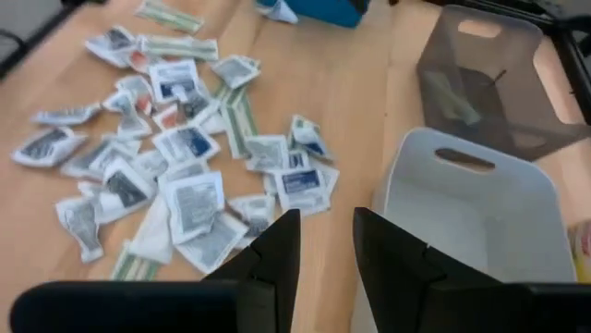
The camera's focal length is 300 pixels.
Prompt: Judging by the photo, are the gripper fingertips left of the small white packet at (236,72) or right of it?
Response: right

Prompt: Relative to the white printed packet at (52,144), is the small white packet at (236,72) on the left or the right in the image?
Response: right

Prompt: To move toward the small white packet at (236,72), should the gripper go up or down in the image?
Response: up

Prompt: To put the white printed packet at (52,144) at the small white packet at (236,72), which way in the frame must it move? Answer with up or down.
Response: up

